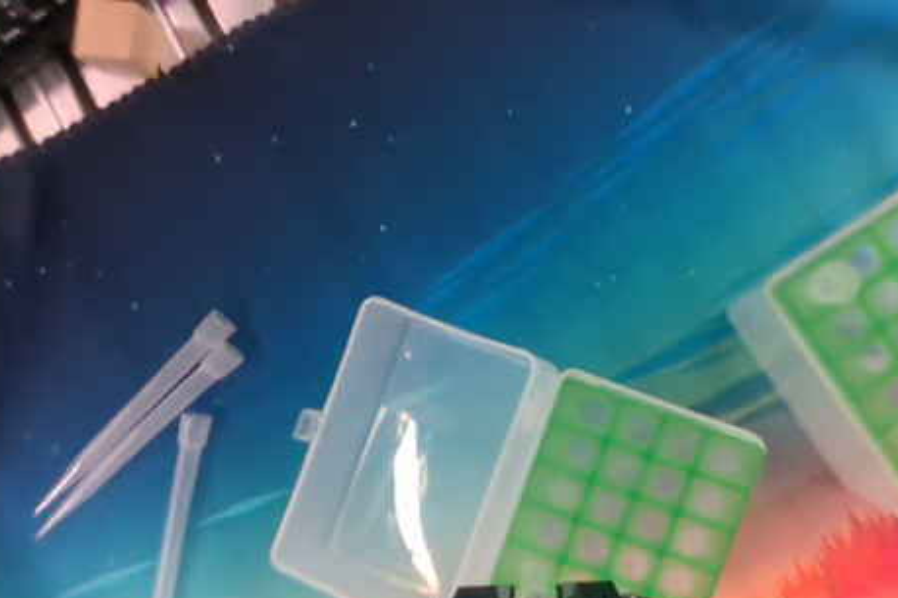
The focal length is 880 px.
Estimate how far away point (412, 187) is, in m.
0.482
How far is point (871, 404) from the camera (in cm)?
34.3
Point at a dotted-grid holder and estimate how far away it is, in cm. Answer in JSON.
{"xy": [636, 498], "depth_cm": 34.8}
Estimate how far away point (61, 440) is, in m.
0.489
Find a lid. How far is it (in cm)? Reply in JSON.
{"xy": [416, 461], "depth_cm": 48.2}
